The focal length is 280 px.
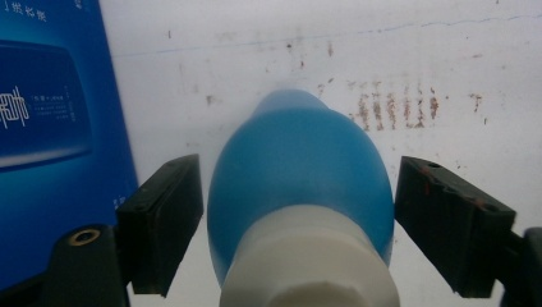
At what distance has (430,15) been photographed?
0.210 m

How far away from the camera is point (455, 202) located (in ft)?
0.239

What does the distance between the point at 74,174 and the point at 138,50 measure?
0.353 ft

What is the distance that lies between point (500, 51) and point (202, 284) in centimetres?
32.7

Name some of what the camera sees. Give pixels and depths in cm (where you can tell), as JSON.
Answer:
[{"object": "open blue cardboard box", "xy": [51, 128], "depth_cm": 16.0}, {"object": "white cap", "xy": [307, 262]}, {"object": "blue bottle", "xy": [301, 173], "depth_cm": 8.9}]

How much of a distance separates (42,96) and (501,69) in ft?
1.050

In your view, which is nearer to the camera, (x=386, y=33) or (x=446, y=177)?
(x=446, y=177)

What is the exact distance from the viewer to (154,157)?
0.241m

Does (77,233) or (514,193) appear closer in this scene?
(77,233)

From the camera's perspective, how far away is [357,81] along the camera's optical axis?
0.728 feet

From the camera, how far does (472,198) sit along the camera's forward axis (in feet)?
0.231

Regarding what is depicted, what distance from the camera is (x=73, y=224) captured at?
0.172 m

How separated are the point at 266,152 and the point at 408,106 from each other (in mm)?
182

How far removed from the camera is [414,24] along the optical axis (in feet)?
0.694

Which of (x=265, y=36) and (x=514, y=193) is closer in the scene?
(x=265, y=36)

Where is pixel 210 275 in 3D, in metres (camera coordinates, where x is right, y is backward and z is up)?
(-0.059, -0.269, -0.118)

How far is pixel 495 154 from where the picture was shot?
23.5 cm

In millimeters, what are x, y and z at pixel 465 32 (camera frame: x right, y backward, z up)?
(150, -212, 94)
